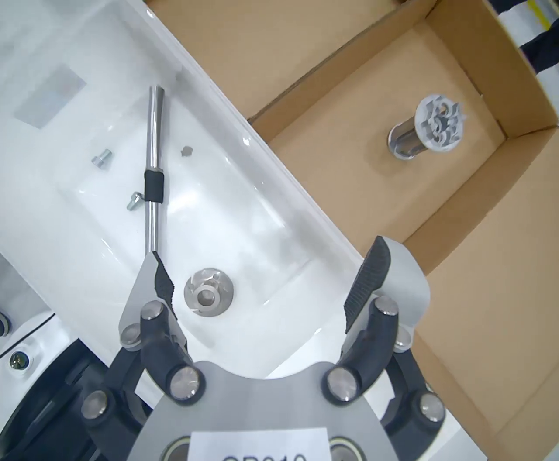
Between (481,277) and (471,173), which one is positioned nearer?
(481,277)

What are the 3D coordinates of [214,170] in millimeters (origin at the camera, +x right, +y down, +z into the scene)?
(-70, -67, 244)

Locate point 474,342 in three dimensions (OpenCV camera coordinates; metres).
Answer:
(0.209, 0.119, 0.203)

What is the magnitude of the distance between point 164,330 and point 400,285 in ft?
0.29

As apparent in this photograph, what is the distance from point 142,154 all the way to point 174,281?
0.496 feet

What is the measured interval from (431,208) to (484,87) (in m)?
0.18

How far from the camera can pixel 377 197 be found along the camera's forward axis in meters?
0.27

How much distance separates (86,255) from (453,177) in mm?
462

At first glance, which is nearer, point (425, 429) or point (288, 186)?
point (425, 429)

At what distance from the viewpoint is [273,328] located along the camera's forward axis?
0.26 m

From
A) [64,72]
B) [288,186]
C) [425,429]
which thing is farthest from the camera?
[64,72]

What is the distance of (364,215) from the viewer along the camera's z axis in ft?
0.89

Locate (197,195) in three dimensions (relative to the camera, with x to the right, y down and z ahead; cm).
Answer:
(-8.9, -3.7, 24.4)

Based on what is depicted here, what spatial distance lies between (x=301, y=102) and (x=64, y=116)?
0.27 metres

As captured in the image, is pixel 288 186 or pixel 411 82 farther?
pixel 411 82

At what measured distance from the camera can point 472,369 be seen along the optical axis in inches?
7.92

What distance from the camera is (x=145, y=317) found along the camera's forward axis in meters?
0.08

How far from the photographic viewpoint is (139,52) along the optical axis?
0.22 metres

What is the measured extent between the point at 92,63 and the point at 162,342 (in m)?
0.32

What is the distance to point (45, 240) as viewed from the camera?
0.23 m

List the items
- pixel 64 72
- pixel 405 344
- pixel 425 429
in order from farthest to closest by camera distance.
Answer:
pixel 64 72 > pixel 405 344 > pixel 425 429

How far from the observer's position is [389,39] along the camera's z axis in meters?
0.23

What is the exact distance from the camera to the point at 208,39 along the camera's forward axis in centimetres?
23.1
